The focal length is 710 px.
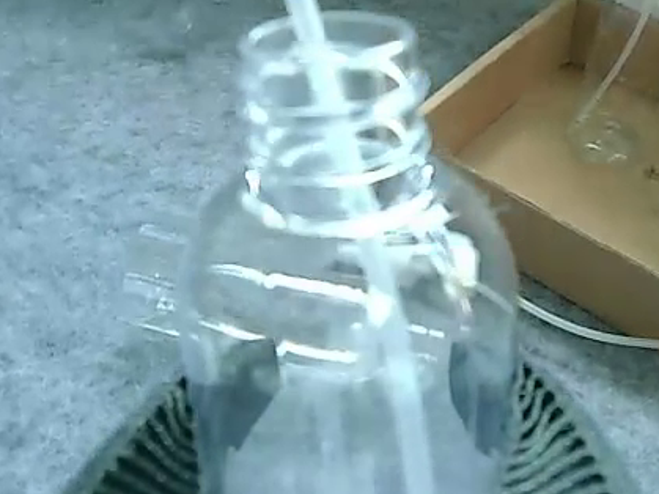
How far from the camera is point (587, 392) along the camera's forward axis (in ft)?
0.81

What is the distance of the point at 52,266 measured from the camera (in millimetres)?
293

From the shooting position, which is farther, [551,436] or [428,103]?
[428,103]

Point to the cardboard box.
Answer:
(609,241)

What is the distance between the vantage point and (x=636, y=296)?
0.25 meters

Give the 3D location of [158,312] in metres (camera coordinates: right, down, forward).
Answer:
(-0.065, 0.025, 0.277)

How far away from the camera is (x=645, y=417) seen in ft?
0.79

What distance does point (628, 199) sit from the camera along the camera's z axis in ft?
1.02

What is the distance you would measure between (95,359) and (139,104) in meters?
0.15

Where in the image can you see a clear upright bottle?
[345,312]

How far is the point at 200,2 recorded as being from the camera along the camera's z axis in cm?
43.0

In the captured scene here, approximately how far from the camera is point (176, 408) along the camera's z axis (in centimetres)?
10.1

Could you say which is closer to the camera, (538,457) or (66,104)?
(538,457)

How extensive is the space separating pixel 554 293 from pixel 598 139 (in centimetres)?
10.1

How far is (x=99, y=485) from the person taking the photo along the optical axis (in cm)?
8.4

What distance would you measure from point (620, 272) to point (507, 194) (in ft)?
0.16

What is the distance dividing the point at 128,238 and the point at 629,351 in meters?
0.20

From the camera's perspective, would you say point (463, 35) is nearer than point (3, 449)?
No

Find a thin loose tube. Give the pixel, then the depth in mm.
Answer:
(607, 337), 258 mm

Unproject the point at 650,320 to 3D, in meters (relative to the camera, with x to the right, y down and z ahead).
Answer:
(0.116, 0.027, 0.249)
